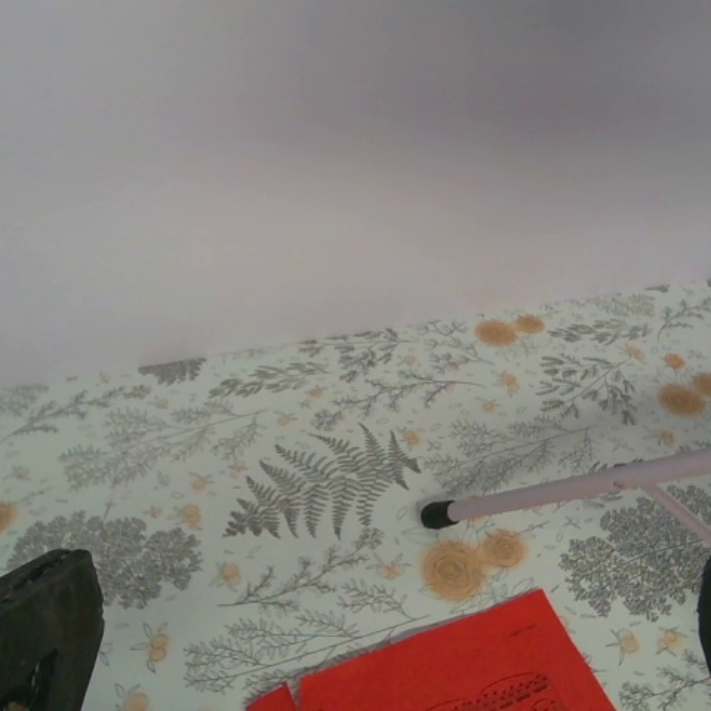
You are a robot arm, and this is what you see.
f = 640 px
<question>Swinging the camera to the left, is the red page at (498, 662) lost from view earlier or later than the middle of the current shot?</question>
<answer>earlier</answer>
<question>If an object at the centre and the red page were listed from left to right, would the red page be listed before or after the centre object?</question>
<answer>after</answer>
